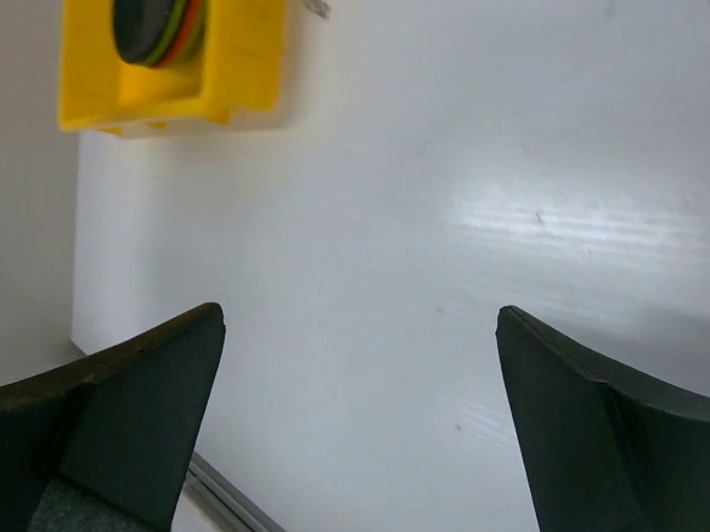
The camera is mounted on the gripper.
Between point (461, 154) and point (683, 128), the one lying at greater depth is point (461, 154).
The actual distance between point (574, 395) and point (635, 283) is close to 12.2 centimetres.
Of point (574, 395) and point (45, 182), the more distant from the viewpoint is point (45, 182).
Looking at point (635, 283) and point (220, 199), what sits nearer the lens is point (635, 283).
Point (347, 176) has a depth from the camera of 30.9 centimetres.
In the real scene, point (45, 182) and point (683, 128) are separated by 78.6 centimetres, point to point.
